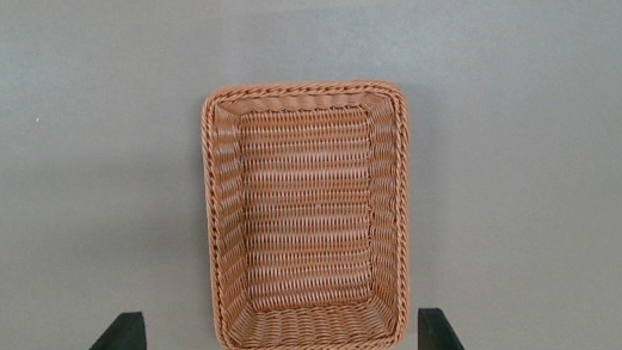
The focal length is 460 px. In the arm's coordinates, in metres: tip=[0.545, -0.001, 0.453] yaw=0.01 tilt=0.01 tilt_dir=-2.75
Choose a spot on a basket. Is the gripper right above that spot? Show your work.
Basket: at (306, 160)
Spot straight below the gripper: (303, 155)
Gap right in the picture ≈ 0.004 m
Gap up in the picture ≈ -0.007 m
Picture right, in the arm's axes = (cos(yaw), sin(yaw)) = (cos(0.01), sin(0.01)) = (1.000, 0.010)
Picture up, in the arm's axes = (-sin(yaw), cos(yaw)) = (-0.010, 1.000)
Move = gap right × picture right + gap up × picture up = 0.004 × (1.000, 0.010) + (-0.007) × (-0.010, 1.000) = (0.004, -0.007) m
New position = tip + move = (0.545, -0.001) + (0.004, -0.007) = (0.549, -0.008) m
Length of the move = √(0.004² + (-0.007)²) = 0.008 m
Lined up (within 0.02 m)? 0.008 < 0.02, so yes
